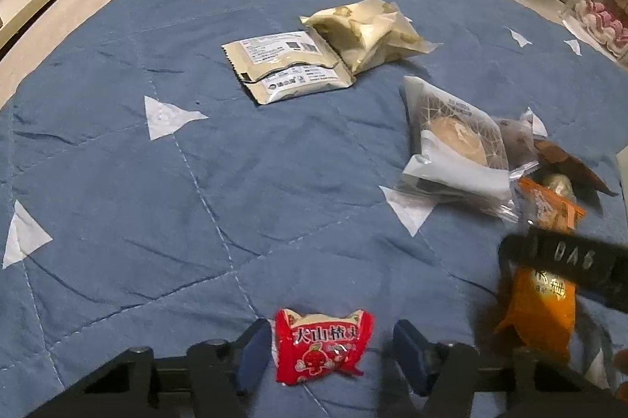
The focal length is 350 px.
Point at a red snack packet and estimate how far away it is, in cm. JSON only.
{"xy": [321, 346], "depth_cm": 14.8}
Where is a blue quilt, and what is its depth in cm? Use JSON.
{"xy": [145, 184], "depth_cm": 16.3}
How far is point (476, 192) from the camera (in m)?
0.201
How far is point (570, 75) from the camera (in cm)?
32.7
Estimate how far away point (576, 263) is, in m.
0.132
